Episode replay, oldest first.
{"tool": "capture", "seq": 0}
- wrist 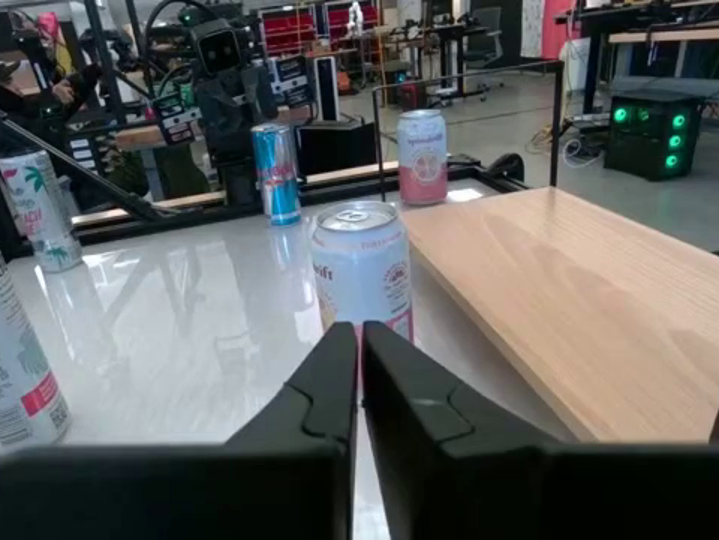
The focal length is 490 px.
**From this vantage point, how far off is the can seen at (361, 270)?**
24 cm

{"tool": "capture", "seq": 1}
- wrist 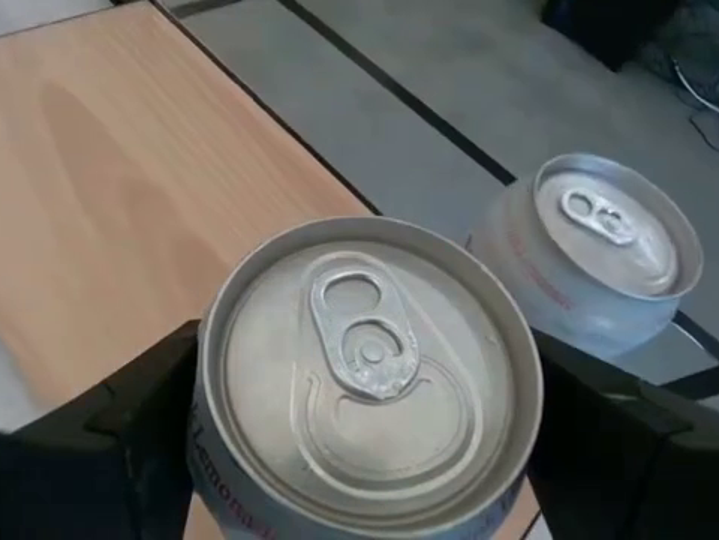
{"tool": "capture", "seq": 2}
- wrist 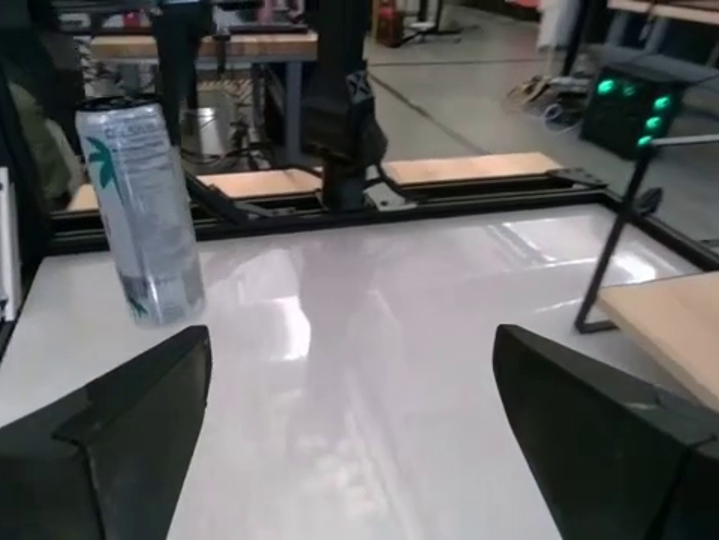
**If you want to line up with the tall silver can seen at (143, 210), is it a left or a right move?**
left

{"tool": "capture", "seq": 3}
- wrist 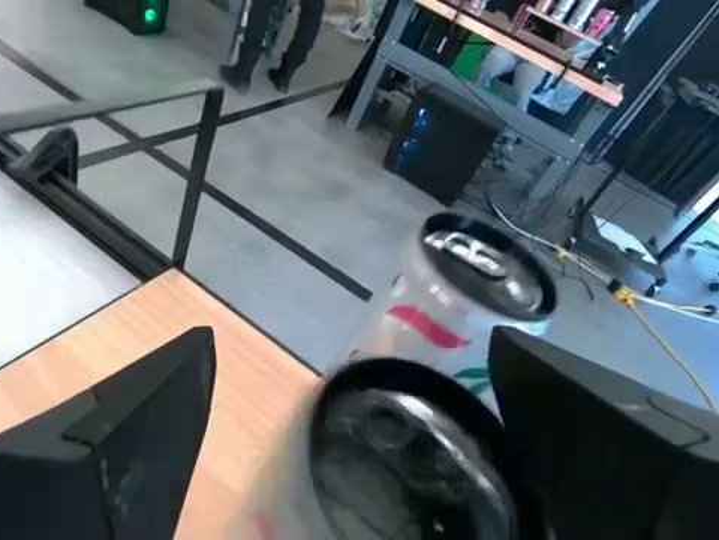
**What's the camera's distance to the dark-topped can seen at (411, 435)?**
12 cm

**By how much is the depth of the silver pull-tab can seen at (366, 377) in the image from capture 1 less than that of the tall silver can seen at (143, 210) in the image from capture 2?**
24 cm

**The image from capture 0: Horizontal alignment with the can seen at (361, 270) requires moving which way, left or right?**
right

